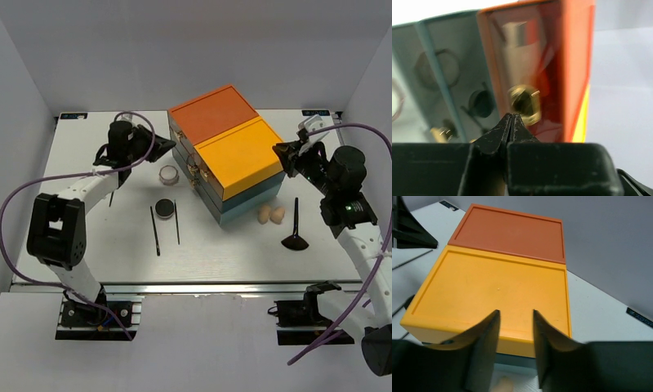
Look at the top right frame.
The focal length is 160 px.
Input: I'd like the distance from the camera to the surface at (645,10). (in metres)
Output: Somewhere near 0.541 metres.
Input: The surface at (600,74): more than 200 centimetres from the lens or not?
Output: No
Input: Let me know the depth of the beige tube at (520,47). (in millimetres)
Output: Around 132 millimetres.
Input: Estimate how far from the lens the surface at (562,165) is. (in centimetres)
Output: Approximately 3.1 centimetres.
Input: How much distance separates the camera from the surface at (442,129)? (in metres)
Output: The surface at (442,129) sits about 0.252 metres away.
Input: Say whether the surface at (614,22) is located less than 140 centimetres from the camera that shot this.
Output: Yes
